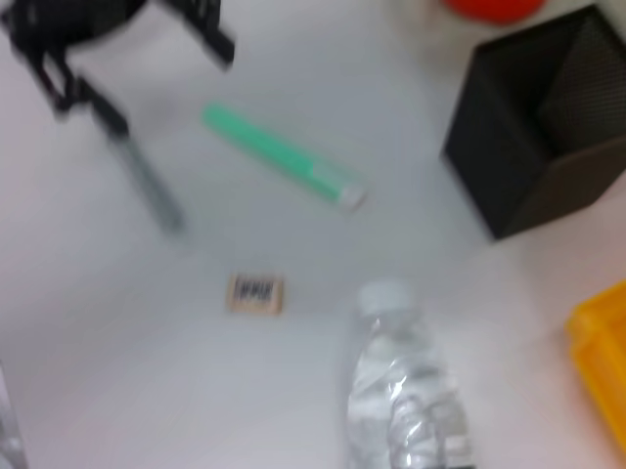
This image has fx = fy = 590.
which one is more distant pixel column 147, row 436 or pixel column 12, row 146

Pixel column 12, row 146

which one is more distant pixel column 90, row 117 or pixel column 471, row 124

Pixel column 90, row 117

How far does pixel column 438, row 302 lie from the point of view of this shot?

~34.9 cm

